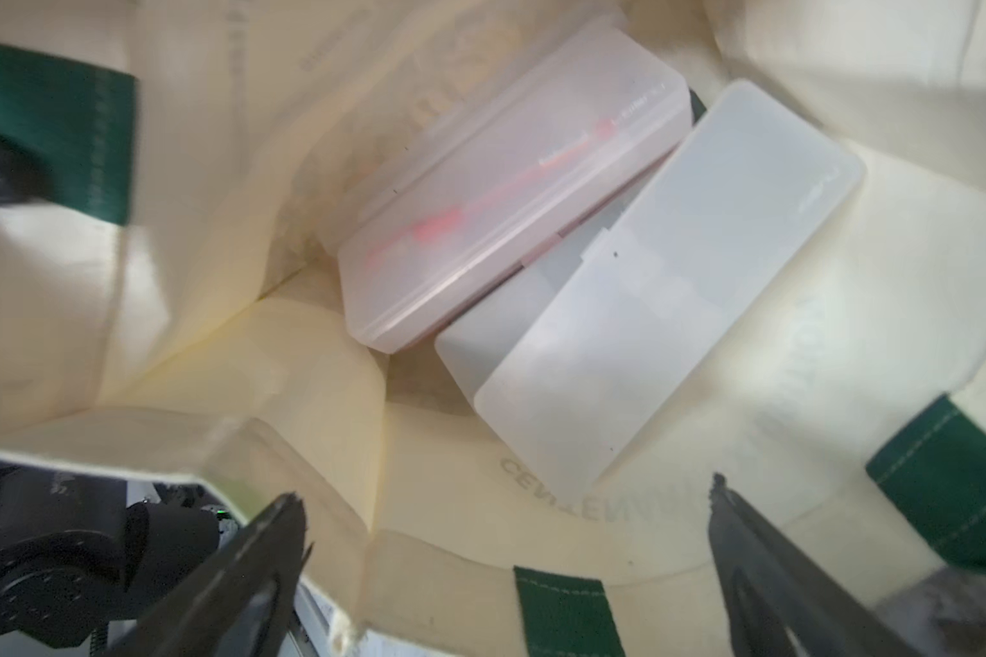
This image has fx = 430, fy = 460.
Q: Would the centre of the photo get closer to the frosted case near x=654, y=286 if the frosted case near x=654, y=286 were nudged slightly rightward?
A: no
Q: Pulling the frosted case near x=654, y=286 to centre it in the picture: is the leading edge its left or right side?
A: left
